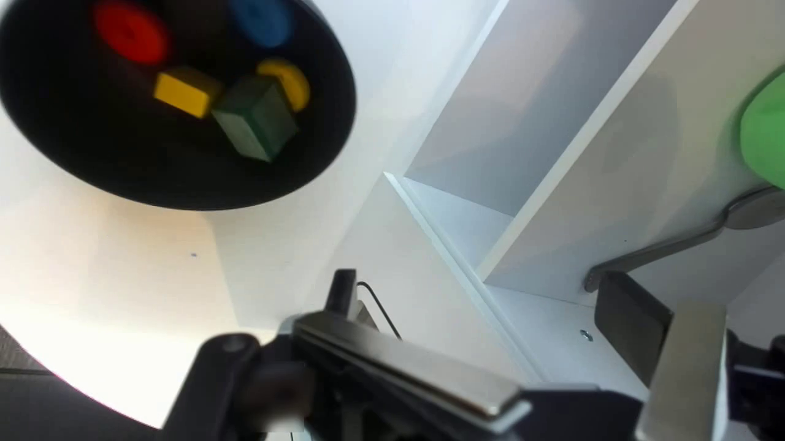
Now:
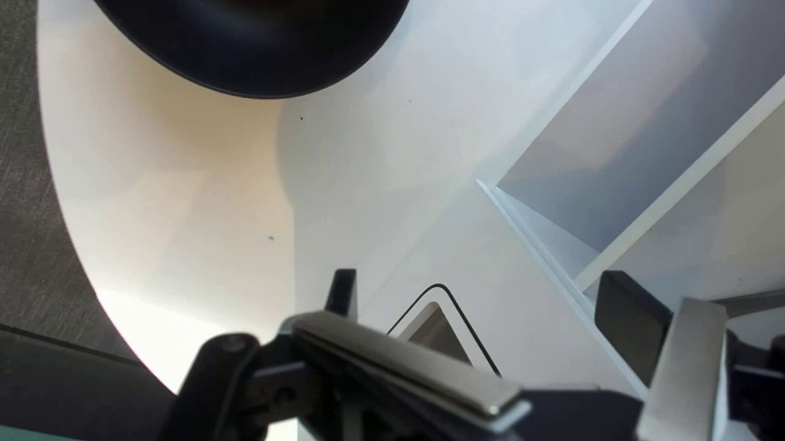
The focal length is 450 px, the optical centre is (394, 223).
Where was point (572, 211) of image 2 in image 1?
[481, 187]
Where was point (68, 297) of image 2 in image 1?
hidden
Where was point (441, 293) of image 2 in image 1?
[364, 290]
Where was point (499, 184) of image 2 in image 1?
[406, 173]
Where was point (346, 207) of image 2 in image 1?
[264, 214]
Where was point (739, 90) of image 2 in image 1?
[616, 51]
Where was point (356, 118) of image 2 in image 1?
hidden
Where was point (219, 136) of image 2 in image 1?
hidden
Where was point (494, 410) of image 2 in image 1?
on the gripper
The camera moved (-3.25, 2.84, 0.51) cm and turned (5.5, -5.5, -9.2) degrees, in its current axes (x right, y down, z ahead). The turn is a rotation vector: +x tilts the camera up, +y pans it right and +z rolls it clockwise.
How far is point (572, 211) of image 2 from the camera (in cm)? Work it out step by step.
Match in image 1: (481, 187)
Lens distortion: small
Without the rotation = (481, 187) rotated by (-5.5, 5.5, 9.2) degrees = (528, 248)
Parallax in x = 528 - 572 = -44 px
Pixels from centre = 528 - 394 = 134 px
Depth = (focal length * move right - pixels from centre * move ahead) / parallax = (450 * (-3.25) - 134 * 0.51) / (-44) = (-1462.5 - 68.34) / (-44) = -1530.84 / (-44) = 34.8 cm
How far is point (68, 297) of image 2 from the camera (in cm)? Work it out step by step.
Match in image 1: hidden, so can't triangulate
Depth by eye ~ 123.7 cm
